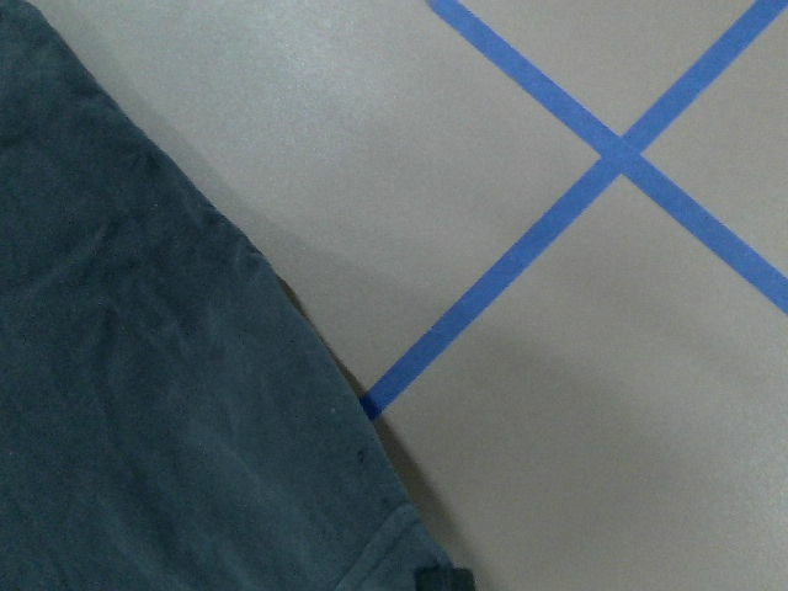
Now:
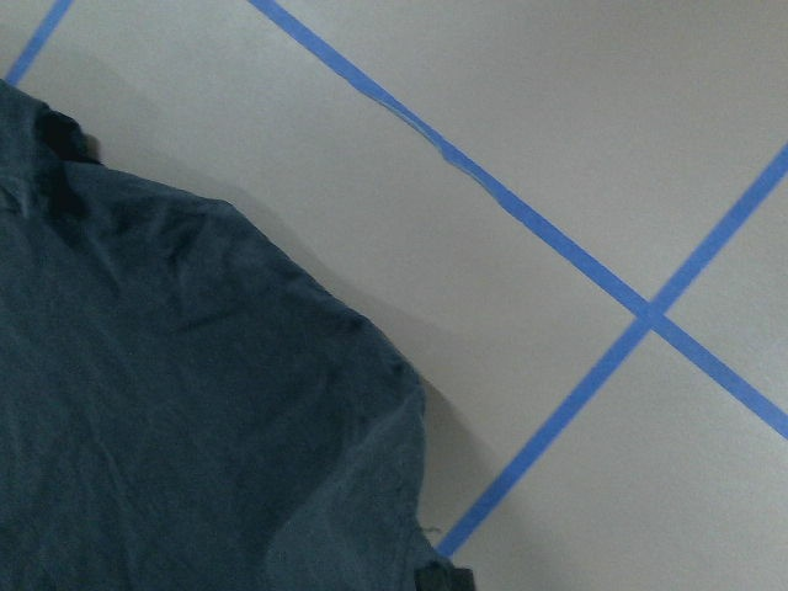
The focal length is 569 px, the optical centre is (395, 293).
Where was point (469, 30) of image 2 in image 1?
out of view
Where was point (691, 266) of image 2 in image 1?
[680, 91]
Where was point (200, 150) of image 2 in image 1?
out of view
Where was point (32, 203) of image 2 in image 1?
out of view
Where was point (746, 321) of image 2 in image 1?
[756, 167]
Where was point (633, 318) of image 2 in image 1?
[597, 157]
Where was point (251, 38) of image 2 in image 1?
out of view
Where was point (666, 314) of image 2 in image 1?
[642, 153]
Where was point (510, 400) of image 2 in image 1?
[418, 264]
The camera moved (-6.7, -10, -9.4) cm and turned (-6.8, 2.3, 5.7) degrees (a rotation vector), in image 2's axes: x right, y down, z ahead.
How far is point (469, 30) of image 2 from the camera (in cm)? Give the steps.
Same point in image 1: out of view, so can't triangulate
Estimated depth ≈ 32.4 cm
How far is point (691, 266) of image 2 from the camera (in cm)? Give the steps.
Same point in image 1: (680, 91)
Lens distortion: small
Corrected for the turn = (680, 91) rotated by (6.8, -2.3, -5.7) degrees = (641, -12)
Disparity in y = -12 − 266 = -278 px
Pixels from centre = -12 − 293 = -305 px
Depth = (focal length × move down − pixels from centre × move ahead) / disparity = (569 × (-10) − (-305) × (-9.4)) / (-278) = (-5690 − 2867) / (-278) = -8557 / (-278) = 30.8 cm
